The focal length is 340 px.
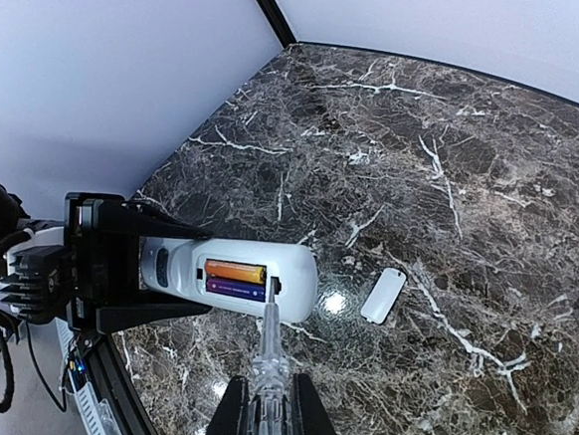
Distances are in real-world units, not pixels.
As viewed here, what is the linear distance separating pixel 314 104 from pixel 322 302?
1.198 feet

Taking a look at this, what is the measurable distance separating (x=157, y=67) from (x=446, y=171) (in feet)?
1.975

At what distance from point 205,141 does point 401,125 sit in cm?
39.3

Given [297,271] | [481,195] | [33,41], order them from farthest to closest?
1. [33,41]
2. [481,195]
3. [297,271]

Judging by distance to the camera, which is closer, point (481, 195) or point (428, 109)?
point (481, 195)

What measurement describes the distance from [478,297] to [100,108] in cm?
72.0

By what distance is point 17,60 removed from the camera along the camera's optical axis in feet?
1.468

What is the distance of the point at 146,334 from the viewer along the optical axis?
45.5 cm

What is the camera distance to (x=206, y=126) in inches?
27.80

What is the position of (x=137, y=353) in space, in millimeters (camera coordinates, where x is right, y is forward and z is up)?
(-222, 442, -202)

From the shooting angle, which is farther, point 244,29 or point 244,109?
point 244,29

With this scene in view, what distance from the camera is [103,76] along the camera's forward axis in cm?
58.0

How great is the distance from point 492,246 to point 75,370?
0.654 m

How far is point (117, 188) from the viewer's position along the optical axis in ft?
2.307

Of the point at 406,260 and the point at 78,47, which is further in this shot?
the point at 78,47

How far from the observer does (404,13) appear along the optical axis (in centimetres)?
50.9

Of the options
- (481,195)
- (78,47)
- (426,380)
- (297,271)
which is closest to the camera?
(297,271)

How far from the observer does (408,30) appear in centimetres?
53.4

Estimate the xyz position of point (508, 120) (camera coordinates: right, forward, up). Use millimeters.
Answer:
(306, 395, 132)

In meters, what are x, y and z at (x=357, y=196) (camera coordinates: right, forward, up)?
(0.089, 0.437, 0.027)

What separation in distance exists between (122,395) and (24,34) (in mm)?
654

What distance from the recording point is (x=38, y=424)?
432 mm

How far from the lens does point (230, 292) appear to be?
200mm
